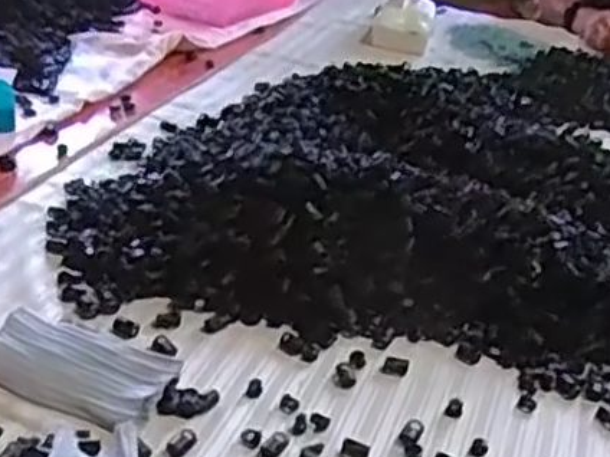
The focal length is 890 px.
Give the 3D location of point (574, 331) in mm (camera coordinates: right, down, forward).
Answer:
(227, 87, 742)

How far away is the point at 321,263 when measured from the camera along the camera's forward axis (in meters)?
0.760

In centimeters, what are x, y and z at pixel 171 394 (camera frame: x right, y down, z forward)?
(-9.6, 12.0, 64.4)

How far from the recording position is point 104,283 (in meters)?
0.751

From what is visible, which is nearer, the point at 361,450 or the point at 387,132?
the point at 361,450

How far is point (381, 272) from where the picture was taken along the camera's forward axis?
765 millimetres

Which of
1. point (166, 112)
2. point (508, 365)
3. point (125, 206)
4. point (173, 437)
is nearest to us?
point (173, 437)

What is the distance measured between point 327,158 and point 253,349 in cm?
20.3

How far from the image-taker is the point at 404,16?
4.691ft

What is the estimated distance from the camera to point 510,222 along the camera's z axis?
800 mm

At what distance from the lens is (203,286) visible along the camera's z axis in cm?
74.9

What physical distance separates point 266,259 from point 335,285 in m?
0.063

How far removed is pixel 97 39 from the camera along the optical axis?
4.320 feet

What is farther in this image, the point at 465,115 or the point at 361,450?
the point at 465,115

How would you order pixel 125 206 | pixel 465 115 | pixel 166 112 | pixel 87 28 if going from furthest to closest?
pixel 87 28 → pixel 166 112 → pixel 465 115 → pixel 125 206

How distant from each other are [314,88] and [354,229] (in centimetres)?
35.5

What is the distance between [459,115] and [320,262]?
0.341m

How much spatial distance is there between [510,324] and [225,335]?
23.8cm

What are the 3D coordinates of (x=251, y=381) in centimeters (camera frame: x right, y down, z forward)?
(-4.0, 11.5, 66.8)

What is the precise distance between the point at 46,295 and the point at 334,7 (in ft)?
3.116

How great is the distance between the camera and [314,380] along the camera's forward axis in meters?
0.680

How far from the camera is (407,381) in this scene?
2.276 ft

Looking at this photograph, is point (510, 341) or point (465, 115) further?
point (465, 115)
